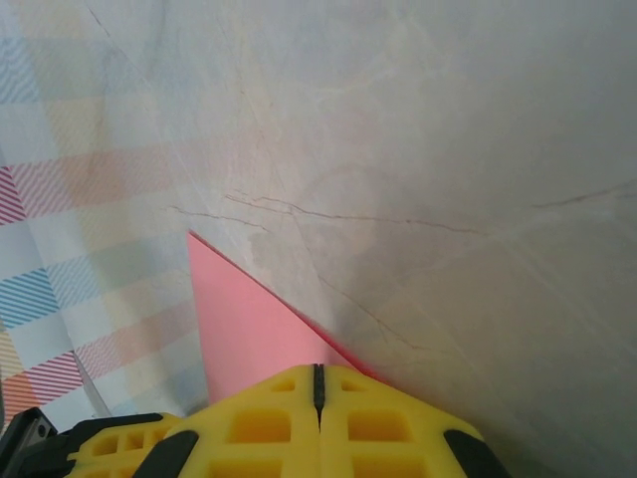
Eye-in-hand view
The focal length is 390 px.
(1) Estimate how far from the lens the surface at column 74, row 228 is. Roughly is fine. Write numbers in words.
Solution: thirty centimetres
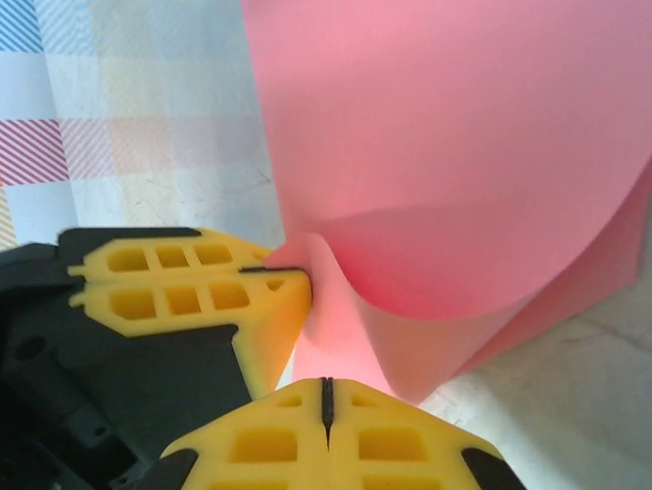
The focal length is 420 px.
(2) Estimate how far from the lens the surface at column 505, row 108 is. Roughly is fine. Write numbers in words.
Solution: eight centimetres
